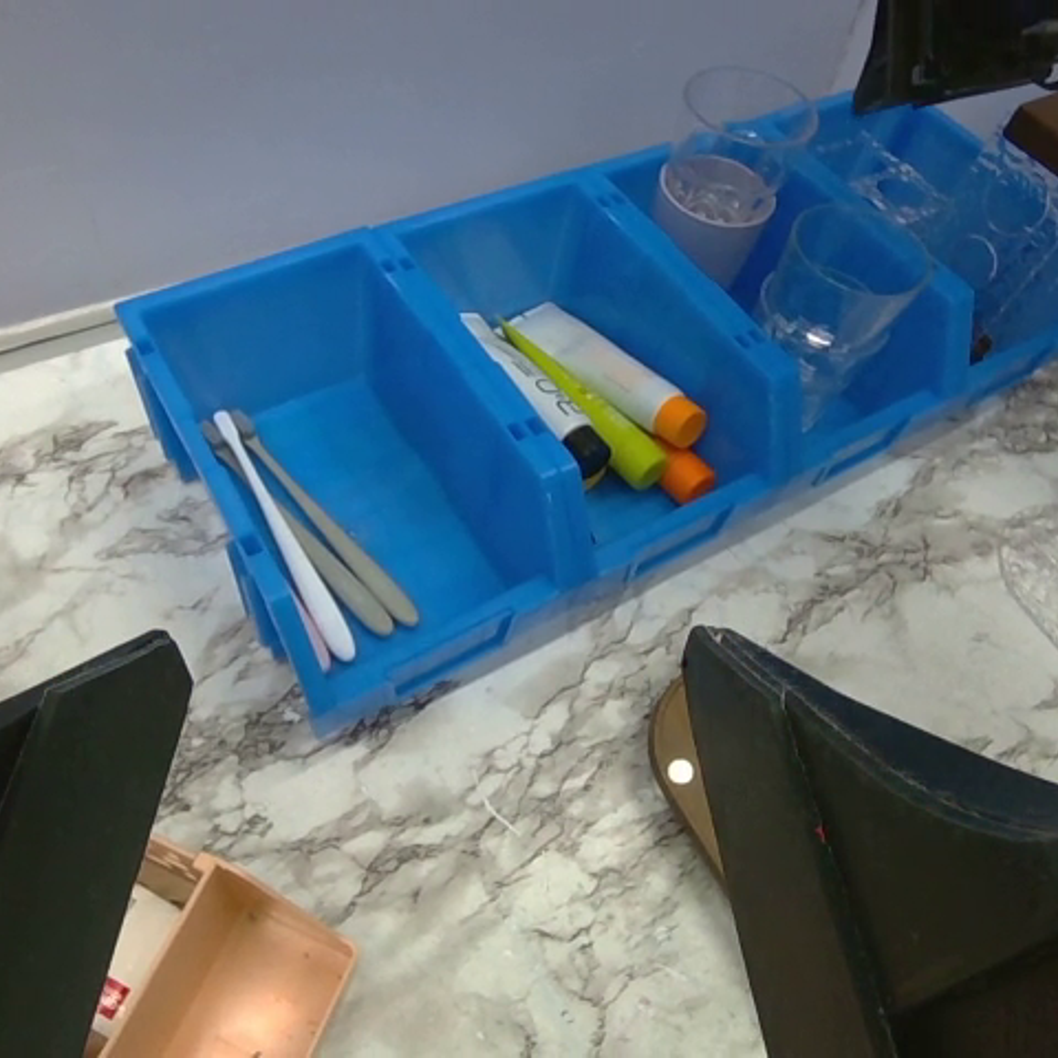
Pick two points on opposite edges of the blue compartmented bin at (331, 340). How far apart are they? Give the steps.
Actual span ≈ 24.9 cm
Edges: (556, 178), (705, 543)
Span in pixels = √((705 - 556)² + (543 - 178)²) = 394 px
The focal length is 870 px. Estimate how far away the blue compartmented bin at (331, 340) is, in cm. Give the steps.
Depth = focal length · actual span / span in pixels = 870 · 24.9 / 394 = 55.0 cm
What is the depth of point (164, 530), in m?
0.513
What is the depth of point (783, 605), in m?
0.527
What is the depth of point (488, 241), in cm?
54.9
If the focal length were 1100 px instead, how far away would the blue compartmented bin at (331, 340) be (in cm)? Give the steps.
Depth = focal length · actual span / span in pixels = 1100 · 24.9 / 394 = 69.5 cm
